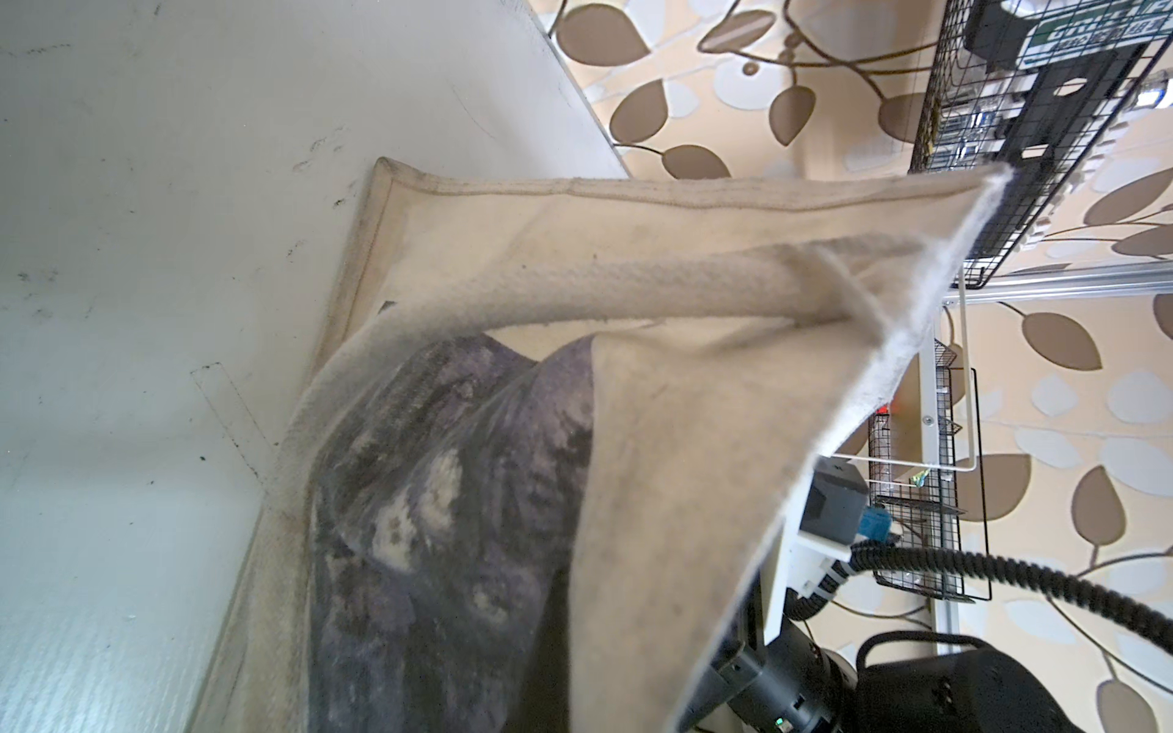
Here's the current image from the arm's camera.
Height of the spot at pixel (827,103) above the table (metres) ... 0.248
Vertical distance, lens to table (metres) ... 0.260
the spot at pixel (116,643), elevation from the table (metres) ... 0.000
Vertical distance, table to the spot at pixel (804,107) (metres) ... 0.224
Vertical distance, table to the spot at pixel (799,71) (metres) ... 0.223
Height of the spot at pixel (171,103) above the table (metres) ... 0.000
